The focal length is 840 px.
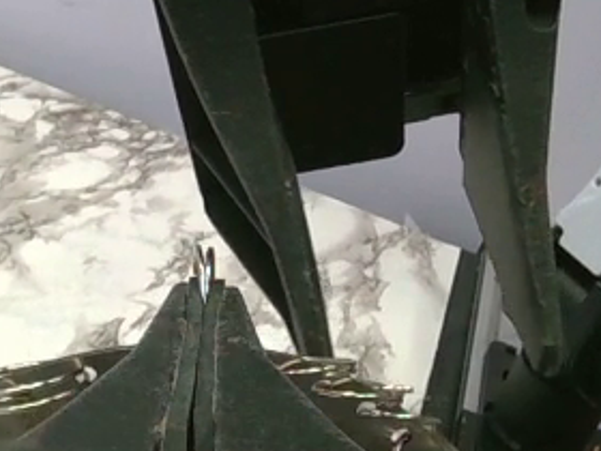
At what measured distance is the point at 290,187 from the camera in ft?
0.61

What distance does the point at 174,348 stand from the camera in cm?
11.2

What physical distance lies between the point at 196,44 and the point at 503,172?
0.07 metres

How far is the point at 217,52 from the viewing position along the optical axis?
183 mm

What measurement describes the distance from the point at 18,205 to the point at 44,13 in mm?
309

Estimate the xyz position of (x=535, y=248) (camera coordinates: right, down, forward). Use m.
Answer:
(0.052, 0.005, 0.190)

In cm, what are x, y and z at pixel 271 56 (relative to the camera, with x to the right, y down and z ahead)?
(-0.7, -4.2, 21.0)

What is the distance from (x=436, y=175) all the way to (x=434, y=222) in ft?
0.17

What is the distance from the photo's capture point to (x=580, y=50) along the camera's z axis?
0.75m

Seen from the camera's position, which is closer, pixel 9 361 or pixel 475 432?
pixel 9 361

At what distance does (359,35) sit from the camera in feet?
0.69

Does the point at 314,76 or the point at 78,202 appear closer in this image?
the point at 314,76

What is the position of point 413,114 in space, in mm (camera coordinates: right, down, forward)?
(32, -32, 242)

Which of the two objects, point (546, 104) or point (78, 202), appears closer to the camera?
point (546, 104)

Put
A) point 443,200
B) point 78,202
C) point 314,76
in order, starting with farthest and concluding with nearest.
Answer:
point 443,200
point 78,202
point 314,76

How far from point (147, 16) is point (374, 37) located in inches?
26.36

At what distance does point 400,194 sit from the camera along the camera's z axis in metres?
0.85

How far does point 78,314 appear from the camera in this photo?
1.807 ft

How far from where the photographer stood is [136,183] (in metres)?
0.72

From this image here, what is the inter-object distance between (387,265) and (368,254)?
0.062 ft

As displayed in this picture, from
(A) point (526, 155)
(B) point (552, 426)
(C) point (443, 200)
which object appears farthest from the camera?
(C) point (443, 200)

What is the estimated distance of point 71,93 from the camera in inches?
35.01

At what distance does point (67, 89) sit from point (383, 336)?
46.2 cm
